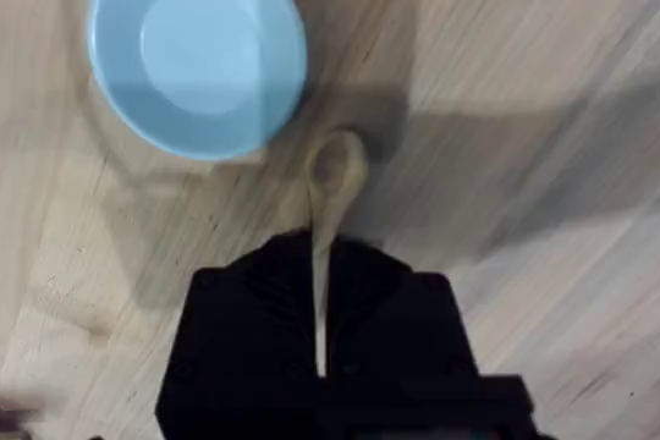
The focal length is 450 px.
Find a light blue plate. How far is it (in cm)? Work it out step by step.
Position in the image: (198, 67)
Edge pixels: (97, 80), (306, 80)
Span in the image = 306 - 97 = 209 px
True span ≈ 7.8 cm
Depth = focal length · true span / span in the image = 450 · 7.8 / 209 = 16.8 cm
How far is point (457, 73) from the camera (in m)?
0.175
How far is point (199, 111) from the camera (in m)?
0.179
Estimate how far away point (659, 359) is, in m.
0.237
